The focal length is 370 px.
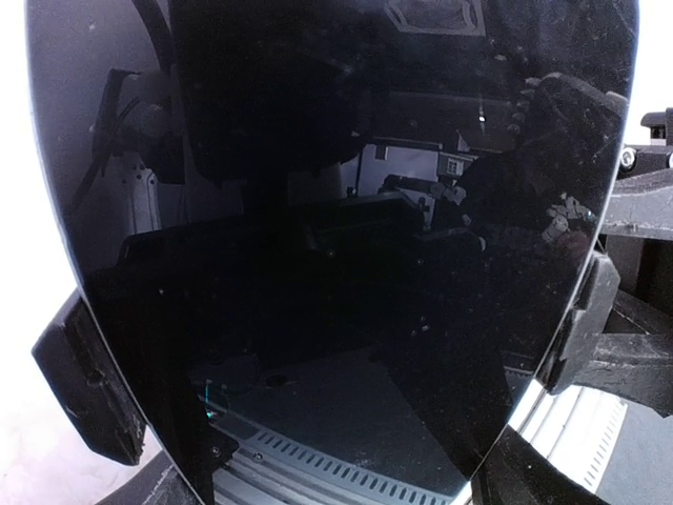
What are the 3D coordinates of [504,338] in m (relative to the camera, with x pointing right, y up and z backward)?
(0.030, -0.015, -0.061)

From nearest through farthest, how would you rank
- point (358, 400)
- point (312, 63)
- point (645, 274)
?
point (312, 63)
point (358, 400)
point (645, 274)

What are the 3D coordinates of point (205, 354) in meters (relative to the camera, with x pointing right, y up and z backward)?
(-0.023, -0.017, -0.059)

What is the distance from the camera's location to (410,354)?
6.2cm

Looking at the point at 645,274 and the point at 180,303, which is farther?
the point at 645,274

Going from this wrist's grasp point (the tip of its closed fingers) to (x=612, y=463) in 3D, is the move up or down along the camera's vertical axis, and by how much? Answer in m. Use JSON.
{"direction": "down", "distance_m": 0.205}

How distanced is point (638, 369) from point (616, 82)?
3.35 inches

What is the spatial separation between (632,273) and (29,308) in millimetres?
467

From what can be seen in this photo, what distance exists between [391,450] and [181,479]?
0.050 meters

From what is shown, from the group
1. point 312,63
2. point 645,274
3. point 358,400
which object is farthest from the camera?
point 645,274

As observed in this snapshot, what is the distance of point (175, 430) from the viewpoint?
66 mm

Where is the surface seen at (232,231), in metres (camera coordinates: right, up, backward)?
(-0.015, 0.003, -0.052)

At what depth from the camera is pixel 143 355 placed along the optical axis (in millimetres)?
57

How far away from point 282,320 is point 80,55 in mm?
53

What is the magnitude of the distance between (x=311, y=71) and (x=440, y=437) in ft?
0.240

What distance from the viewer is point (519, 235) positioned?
5.3 centimetres

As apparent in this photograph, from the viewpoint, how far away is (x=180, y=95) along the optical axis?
0.044m

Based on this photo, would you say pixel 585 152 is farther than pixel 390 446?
No

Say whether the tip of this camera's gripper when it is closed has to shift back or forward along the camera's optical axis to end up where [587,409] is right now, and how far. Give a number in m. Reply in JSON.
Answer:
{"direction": "forward", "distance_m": 0.267}

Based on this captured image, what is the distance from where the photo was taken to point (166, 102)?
0.044 m

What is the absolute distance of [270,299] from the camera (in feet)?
0.186

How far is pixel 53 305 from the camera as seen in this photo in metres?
0.301

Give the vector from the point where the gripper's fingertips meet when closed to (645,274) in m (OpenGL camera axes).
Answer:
(0.107, 0.043, -0.005)

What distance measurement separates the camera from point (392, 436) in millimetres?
71

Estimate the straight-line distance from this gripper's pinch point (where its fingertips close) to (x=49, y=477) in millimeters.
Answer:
295

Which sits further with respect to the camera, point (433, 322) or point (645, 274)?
point (645, 274)
